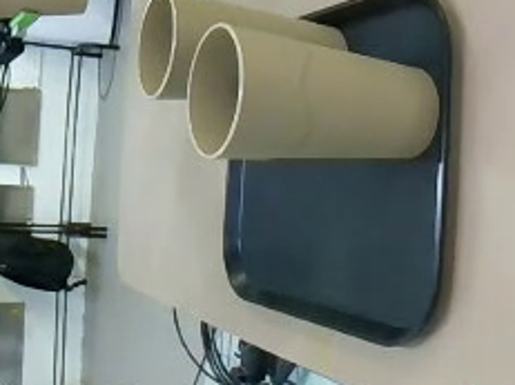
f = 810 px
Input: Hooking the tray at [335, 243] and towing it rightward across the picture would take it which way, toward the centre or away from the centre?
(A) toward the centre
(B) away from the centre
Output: (B) away from the centre
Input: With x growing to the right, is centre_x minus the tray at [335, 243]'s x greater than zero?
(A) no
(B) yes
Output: (A) no
